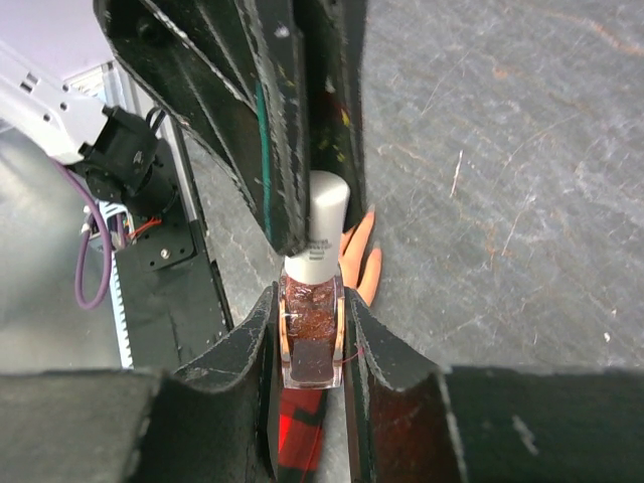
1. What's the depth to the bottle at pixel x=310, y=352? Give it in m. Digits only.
0.120
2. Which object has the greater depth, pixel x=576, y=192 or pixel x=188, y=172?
pixel x=188, y=172
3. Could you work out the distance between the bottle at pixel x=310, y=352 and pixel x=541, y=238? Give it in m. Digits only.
0.397
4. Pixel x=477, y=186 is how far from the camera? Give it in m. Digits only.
0.465
